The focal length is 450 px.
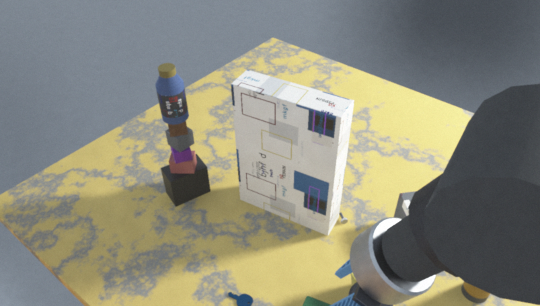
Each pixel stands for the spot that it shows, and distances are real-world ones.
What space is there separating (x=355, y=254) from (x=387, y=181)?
0.659m

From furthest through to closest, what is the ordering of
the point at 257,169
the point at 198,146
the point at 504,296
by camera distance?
the point at 198,146 → the point at 257,169 → the point at 504,296

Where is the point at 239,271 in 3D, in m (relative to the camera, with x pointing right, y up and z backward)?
(-0.057, -0.221, -0.849)

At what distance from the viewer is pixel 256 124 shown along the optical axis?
82.1 centimetres

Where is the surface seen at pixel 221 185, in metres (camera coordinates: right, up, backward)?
(-0.109, -0.074, -1.019)

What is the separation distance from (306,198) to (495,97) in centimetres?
57.9

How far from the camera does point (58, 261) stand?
2.860ft

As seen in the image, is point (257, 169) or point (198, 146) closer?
point (257, 169)

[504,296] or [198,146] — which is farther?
[198,146]

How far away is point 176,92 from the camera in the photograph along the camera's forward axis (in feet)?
2.657

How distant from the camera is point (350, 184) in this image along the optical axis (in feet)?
3.336

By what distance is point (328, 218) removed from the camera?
2.875 feet

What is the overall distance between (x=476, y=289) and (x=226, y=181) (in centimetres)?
54.5

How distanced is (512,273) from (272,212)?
704mm

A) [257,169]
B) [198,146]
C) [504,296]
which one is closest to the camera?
[504,296]

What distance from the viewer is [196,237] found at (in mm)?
910

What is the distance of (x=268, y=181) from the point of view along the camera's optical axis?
89.9 centimetres

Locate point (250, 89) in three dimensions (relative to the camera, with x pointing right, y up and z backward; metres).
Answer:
(-0.033, 0.108, -0.777)

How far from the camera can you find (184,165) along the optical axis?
0.927 metres

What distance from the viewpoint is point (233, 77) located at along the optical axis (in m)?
1.363

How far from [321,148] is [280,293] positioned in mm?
270

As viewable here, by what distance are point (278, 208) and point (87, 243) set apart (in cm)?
38.6
